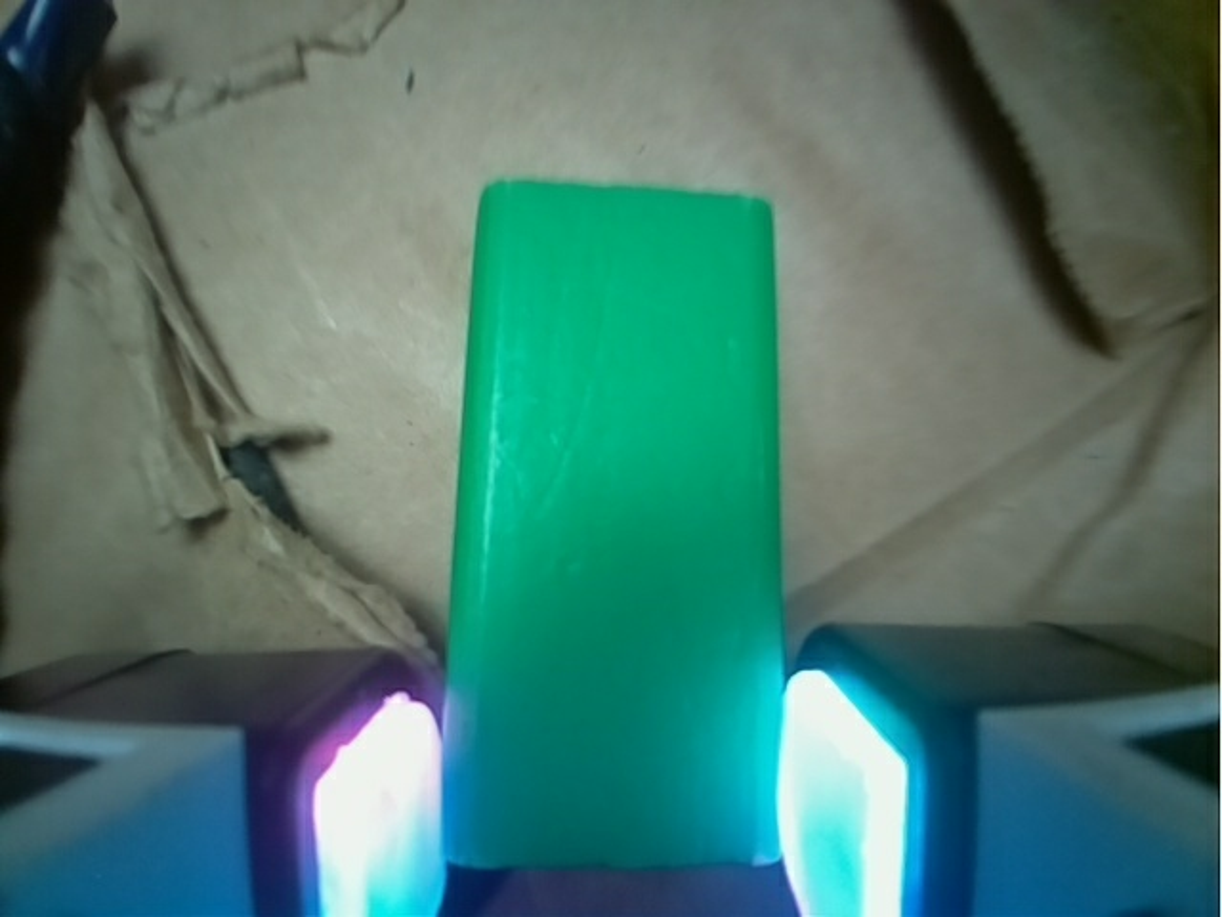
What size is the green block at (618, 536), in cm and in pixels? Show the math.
True size ≈ 6.4 cm
Opposite edges: (609, 866), (629, 188)
Size in pixels = √((629 − 609)² + (866 − 188)²) = 678 px
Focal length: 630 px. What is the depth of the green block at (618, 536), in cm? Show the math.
Distance = focal length × true size / size in pixels = 630 × 6.4 / 678 = 5.9 cm
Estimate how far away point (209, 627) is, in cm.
6.9
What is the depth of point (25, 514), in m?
0.07
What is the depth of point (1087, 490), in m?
0.08
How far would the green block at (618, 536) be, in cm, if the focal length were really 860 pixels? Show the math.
Distance = focal length × true size / size in pixels = 860 × 6.4 / 678 = 8.1 cm
